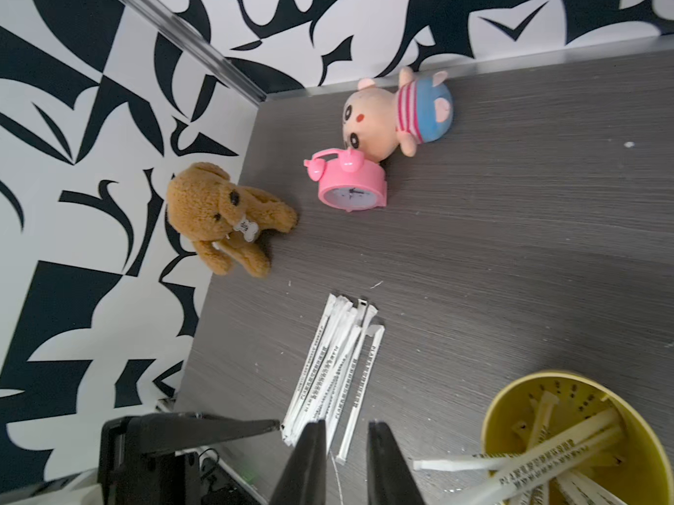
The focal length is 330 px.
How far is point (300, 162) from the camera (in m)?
0.676
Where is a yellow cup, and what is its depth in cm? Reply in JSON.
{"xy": [653, 453], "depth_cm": 23.1}
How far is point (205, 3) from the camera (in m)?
0.586
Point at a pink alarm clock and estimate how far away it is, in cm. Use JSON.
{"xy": [350, 187], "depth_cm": 47.7}
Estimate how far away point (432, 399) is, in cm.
44.6
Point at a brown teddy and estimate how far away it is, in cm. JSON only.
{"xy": [223, 213], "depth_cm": 51.8}
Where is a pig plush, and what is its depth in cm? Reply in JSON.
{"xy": [387, 115], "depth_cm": 47.8}
